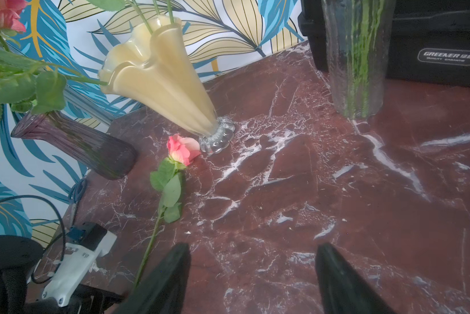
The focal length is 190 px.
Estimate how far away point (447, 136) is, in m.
0.26
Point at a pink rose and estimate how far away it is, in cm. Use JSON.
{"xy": [182, 146], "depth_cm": 41.0}
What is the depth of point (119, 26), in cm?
51.5
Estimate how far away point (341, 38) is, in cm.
23.0
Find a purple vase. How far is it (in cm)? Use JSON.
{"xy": [107, 155], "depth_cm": 48.5}
